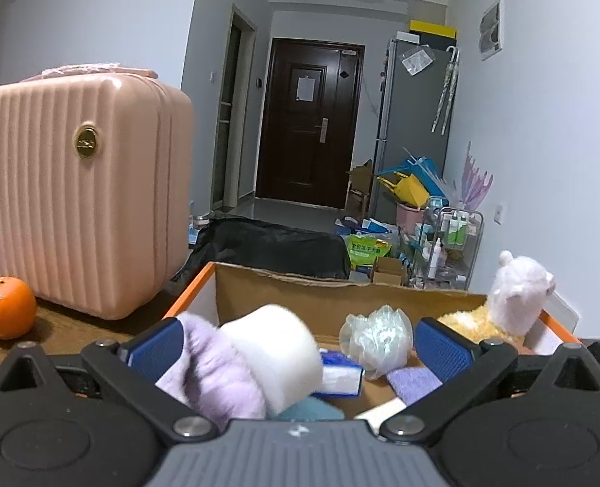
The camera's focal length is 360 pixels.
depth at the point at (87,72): 322 millimeters
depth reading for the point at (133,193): 282 millimeters
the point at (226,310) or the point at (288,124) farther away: the point at (288,124)
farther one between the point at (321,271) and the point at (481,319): the point at (321,271)
